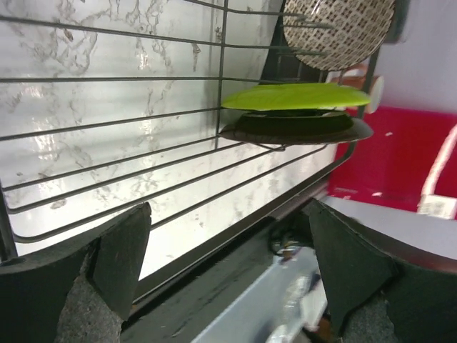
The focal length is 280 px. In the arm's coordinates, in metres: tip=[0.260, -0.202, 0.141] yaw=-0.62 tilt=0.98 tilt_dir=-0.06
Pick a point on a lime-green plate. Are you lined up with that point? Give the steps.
Lime-green plate: at (288, 96)
Going straight down, the gripper lands at: (99, 153)
Gap right in the image ≈ 0.121 m
Gap up in the image ≈ 0.040 m
Image right, in the arm's axes = (cos(yaw), sin(yaw)) = (cos(-0.62), sin(-0.62)) = (0.814, -0.581)
Image up, in the arm's axes = (-sin(yaw), cos(yaw)) = (0.581, 0.814)
Move = gap right · image right + gap up · image up = 0.121 · (0.814, -0.581) + 0.040 · (0.581, 0.814) = (0.122, -0.038) m
Target = tip + move = (0.260, -0.202) + (0.122, -0.038) = (0.382, -0.240) m
Length of the move = √(0.122² + (-0.038)²) = 0.128 m
Lined up (within 0.02 m)? 0.128 ≥ 0.02, so no
